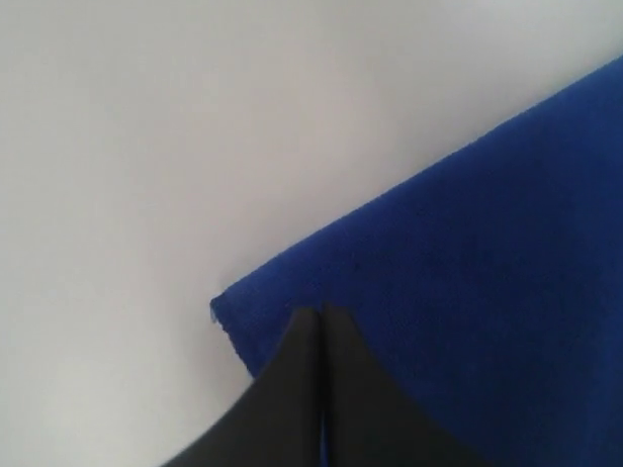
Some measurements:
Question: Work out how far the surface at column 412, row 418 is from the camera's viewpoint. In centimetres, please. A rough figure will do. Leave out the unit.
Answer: 7

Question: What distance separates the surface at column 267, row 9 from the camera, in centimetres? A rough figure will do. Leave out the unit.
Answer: 22

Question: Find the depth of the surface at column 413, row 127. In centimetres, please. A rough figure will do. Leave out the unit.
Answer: 21

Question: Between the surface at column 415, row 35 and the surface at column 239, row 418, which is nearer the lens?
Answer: surface at column 239, row 418

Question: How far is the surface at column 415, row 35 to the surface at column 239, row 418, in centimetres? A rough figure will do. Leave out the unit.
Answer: 19

